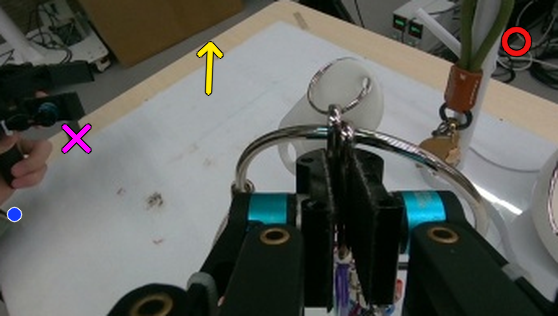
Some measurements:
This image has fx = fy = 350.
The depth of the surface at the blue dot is 44 cm.
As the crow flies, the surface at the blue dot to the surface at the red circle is 171 cm.
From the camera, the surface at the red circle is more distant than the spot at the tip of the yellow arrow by 76 cm.
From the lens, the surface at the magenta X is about 54 cm away.
